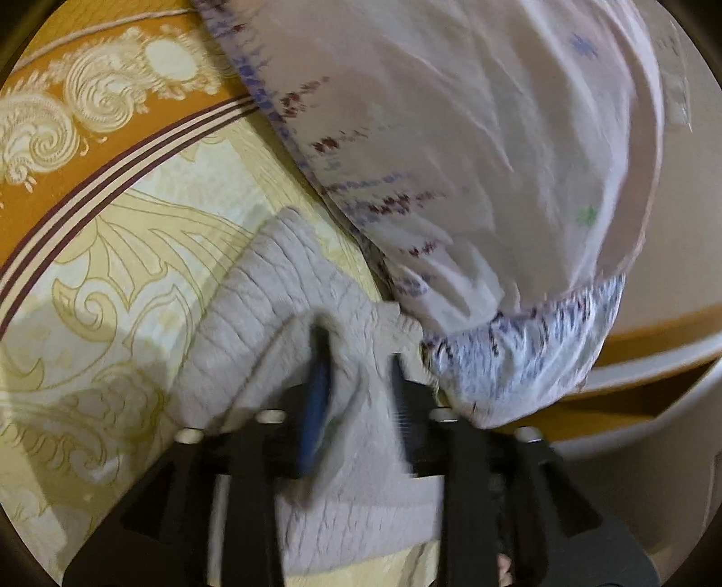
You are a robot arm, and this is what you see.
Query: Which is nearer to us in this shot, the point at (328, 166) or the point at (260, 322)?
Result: the point at (260, 322)
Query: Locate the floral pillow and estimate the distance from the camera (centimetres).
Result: (451, 158), 14.6 centimetres
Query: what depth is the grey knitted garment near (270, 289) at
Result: 12.7 centimetres
